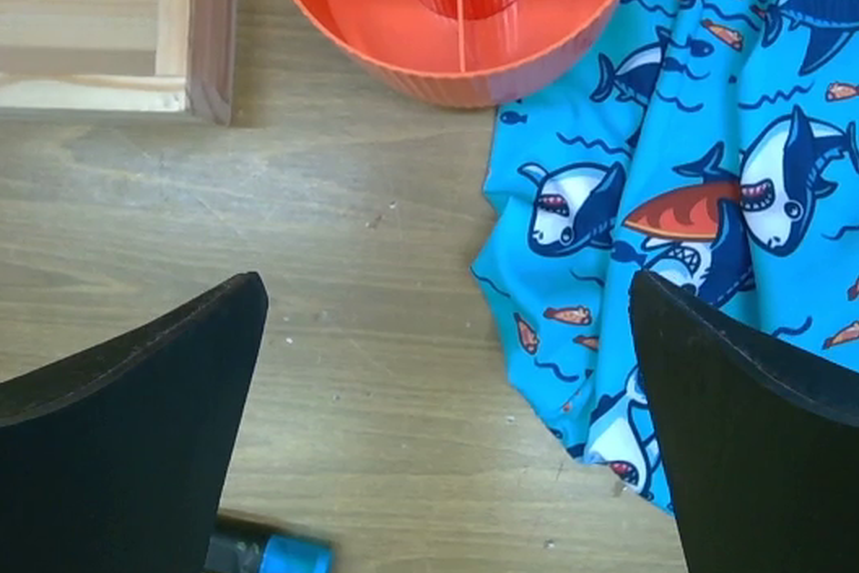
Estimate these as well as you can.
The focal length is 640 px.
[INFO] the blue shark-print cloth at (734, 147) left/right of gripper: Right.
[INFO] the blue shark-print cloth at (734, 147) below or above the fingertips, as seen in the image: Above.
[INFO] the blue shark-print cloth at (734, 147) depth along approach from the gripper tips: 0.130m.
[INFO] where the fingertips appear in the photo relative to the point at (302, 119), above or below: Below.
